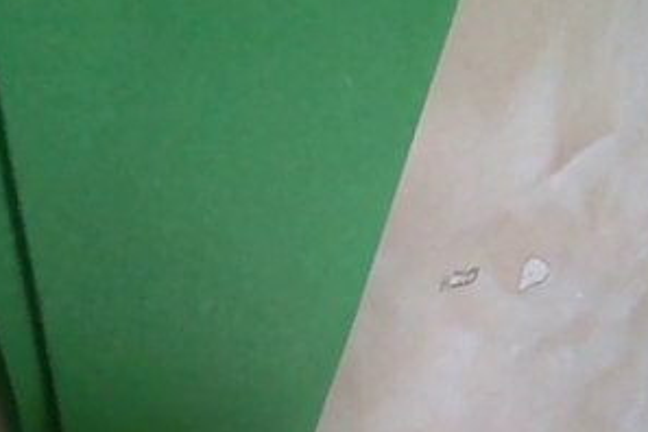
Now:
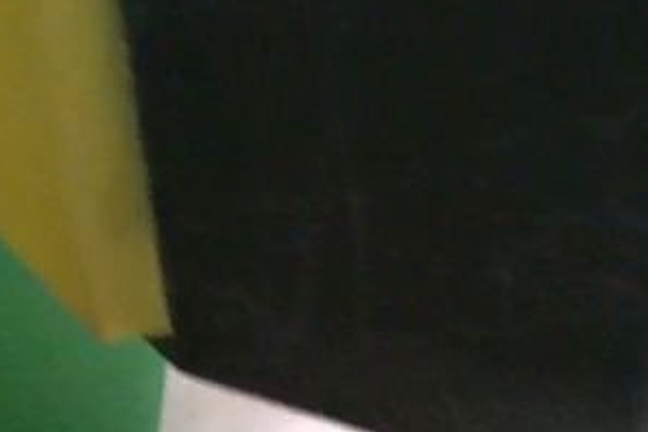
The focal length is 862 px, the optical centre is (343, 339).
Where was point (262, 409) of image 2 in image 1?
[469, 116]
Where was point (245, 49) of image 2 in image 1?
out of view
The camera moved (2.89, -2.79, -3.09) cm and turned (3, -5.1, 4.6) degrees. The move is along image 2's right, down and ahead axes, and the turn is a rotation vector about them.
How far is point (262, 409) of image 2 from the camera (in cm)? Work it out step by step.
Same point in image 1: (469, 116)
Lens distortion: small
With the camera's turn undone = (469, 116) rotated by (-3, 5.1, -4.6) degrees = (530, 148)
Parallax in x = 530 - 262 = 268 px
Pixels from centre = 530 - 343 = 187 px
Depth = (focal length * move right - pixels from centre * move ahead) / parallax = (862 * 2.89 - 187 * (-3.09)) / 268 = (2491.18 - (-577.83)) / 268 = 3069.01 / 268 = 11.5 cm
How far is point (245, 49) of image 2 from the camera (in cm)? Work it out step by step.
Same point in image 1: out of view, so can't triangulate
Depth ~ 4.3 cm
